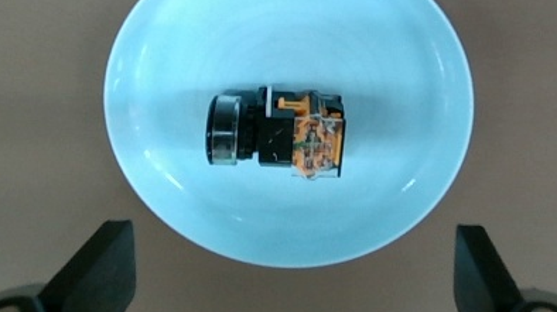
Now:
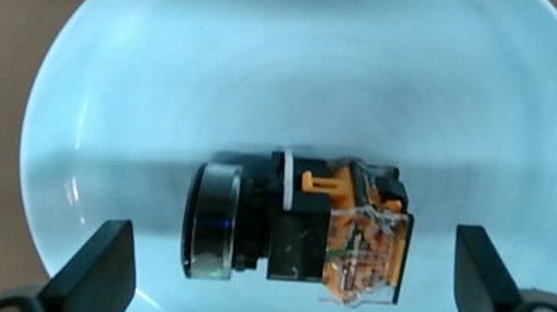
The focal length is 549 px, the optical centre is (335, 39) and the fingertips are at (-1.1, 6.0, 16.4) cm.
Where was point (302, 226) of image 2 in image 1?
[278, 127]
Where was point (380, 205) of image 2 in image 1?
[327, 115]
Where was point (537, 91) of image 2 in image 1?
[426, 44]
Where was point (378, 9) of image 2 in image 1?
out of view
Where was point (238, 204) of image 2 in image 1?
[238, 119]
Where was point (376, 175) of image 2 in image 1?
[326, 99]
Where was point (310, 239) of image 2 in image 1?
[283, 134]
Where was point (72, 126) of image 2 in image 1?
[134, 75]
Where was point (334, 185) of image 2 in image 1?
[298, 105]
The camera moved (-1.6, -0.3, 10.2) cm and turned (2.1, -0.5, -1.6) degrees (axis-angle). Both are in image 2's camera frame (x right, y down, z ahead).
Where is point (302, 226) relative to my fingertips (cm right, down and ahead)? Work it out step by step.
In image 1: (278, 127)
Lens distortion: small
With the camera's turn undone = (278, 127) rotated by (-2.1, 0.5, 1.6) degrees = (280, 146)
Shift in y = 146 - 226 = -80 px
Pixels from centre = 146 - 39 = 107 px
Depth = (focal length × move down - pixels from centre × move ahead) / shift = (549 × (-0.3) - 107 × 10.2) / (-80) = (-164.7 - 1091.4) / (-80) = -1256.1 / (-80) = 15.7 cm
Right of the camera = (x - centre x) × depth / focal length = (302 - 335) × 15.7 / 549 = -0.9 cm
Down from the camera = (y - centre y) × depth / focal length = (226 - 39) × 15.7 / 549 = 5.3 cm
Offset = (right, down, depth) - fingertips = (-0.9, 5.3, 15.7) - (-1.1, 6.0, 16.4) = (0.2, -0.7, -0.7) cm
Between the fingers? yes
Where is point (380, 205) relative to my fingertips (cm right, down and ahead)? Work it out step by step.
In image 1: (327, 115)
Lens distortion: small
With the camera's turn undone = (327, 115) rotated by (-2.1, 0.5, 1.6) degrees = (329, 135)
Shift in y = 135 - 205 = -70 px
Pixels from centre = 135 - 39 = 96 px
Depth = (focal length × move down - pixels from centre × move ahead) / shift = (549 × (-0.3) - 96 × 10.2) / (-70) = (-164.7 - 979.2) / (-70) = -1143.9 / (-70) = 16.3 cm
Right of the camera = (x - centre x) × depth / focal length = (380 - 335) × 16.3 / 549 = 1.3 cm
Down from the camera = (y - centre y) × depth / focal length = (205 - 39) × 16.3 / 549 = 4.9 cm
Offset = (right, down, depth) - fingertips = (1.3, 4.9, 16.3) - (-1.1, 6.0, 16.4) = (2.4, -1.1, -0.1) cm
Between the fingers? maybe
